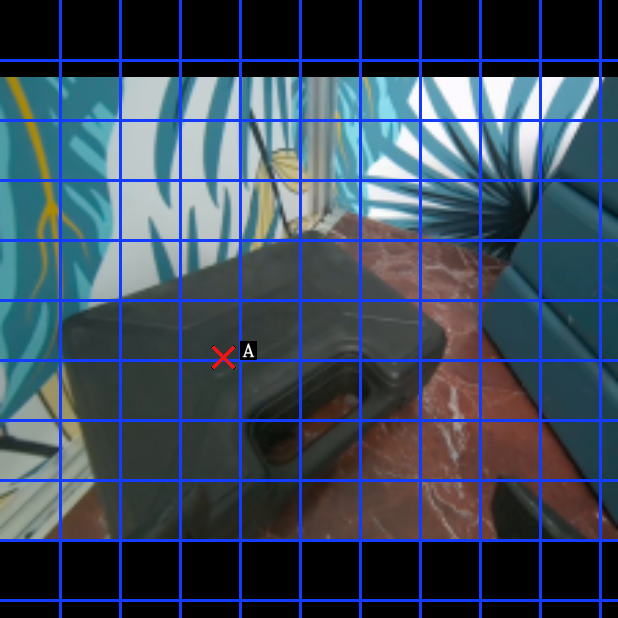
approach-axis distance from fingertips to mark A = 4.2 inches
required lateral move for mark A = left
